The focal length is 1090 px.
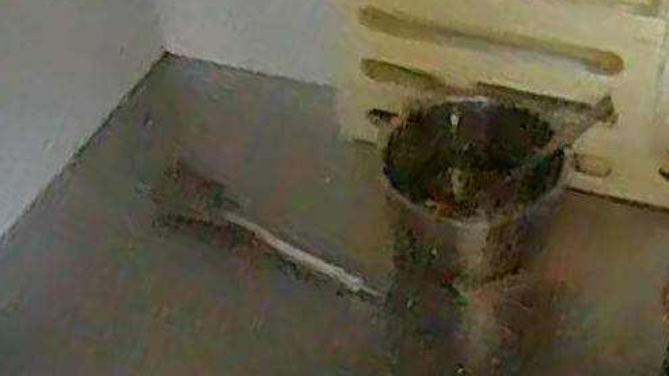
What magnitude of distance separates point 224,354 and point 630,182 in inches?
15.69

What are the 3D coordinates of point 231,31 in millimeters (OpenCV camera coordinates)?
(-102, -155, 1093)

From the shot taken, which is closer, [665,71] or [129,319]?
[665,71]

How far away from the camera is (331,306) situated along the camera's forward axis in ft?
3.215

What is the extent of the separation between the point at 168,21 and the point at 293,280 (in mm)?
326

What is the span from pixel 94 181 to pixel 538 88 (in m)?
0.403

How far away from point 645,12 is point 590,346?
29.4 cm

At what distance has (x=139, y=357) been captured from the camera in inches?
39.79

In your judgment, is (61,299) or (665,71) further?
(61,299)

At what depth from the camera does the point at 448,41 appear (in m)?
0.938

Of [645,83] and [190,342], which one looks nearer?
[645,83]

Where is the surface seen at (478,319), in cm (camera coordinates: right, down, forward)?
(12.5, 11.5, 94.5)

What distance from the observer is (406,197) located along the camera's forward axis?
36.09 inches

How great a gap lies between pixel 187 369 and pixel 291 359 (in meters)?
0.098

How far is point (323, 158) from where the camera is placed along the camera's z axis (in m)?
1.024

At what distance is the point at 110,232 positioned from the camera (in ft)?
3.264

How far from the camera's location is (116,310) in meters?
1.001

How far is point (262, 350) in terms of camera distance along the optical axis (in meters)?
0.994

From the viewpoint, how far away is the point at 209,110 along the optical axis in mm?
1023

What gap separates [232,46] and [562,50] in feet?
1.186

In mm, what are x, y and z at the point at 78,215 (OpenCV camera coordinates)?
(-225, 24, 991)
